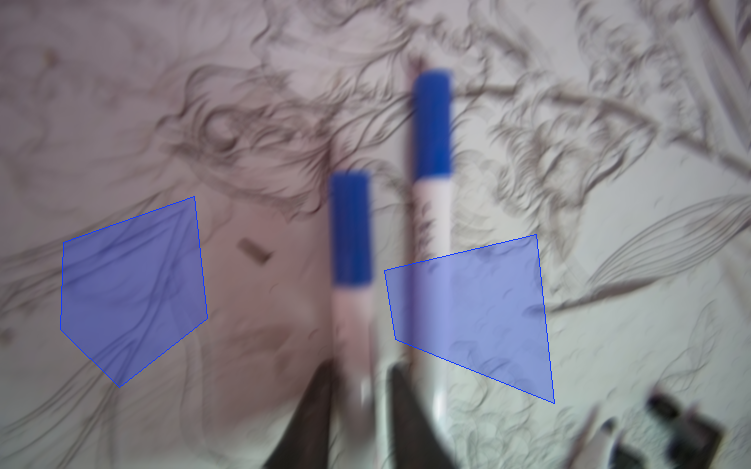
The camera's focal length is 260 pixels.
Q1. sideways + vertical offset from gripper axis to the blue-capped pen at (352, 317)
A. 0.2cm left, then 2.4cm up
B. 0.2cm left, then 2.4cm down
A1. A

